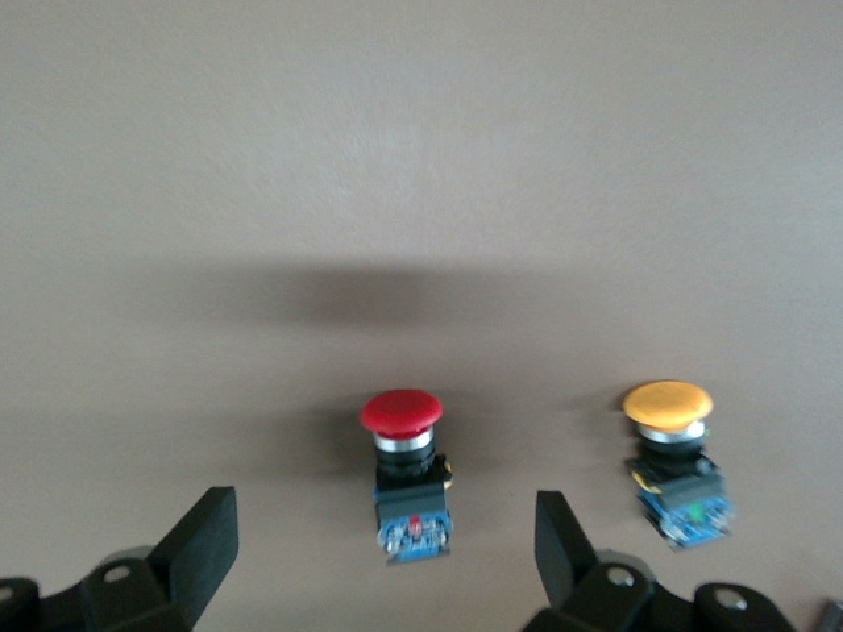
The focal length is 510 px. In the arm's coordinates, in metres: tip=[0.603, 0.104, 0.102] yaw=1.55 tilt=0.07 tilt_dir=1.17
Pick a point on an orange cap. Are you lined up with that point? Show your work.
Orange cap: at (668, 403)
Where the gripper would land: (389, 429)
Offset right in the picture ≈ 0.137 m
Offset up in the picture ≈ 0.004 m
Picture right, in the arm's axes = (cos(yaw), sin(yaw)) = (cos(1.55), sin(1.55)) = (0.021, 1.000)
Picture up, in the arm's axes = (-sin(yaw), cos(yaw)) = (-1.000, 0.021)
Move = offset right · picture right + offset up · picture up = 0.137 · (0.021, 1.000) + 0.004 · (-1.000, 0.021) = (-0.001, 0.137) m
Target = tip + move = (0.603, 0.104) + (-0.001, 0.137) = (0.602, 0.241) m
Length of the move = √((-0.001)² + 0.137²) = 0.137 m
Lined up (within 0.02 m)? 0.137 ≥ 0.02, so no
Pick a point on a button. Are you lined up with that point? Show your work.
Button: at (406, 468)
Where the gripper would land: (389, 429)
Offset right in the picture ≈ 0.007 m
Offset up in the picture ≈ -0.021 m
Picture right, in the arm's axes = (cos(yaw), sin(yaw)) = (cos(1.55), sin(1.55)) = (0.021, 1.000)
Picture up, in the arm's axes = (-sin(yaw), cos(yaw)) = (-1.000, 0.021)
Move = offset right · picture right + offset up · picture up = 0.007 · (0.021, 1.000) + (-0.021) · (-1.000, 0.021) = (0.021, 0.007) m
Target = tip + move = (0.603, 0.104) + (0.021, 0.007) = (0.624, 0.111) m
Length of the move = √(0.021² + 0.007²) = 0.022 m
Lined up (within 0.02 m)? 0.022 ≥ 0.02, so no
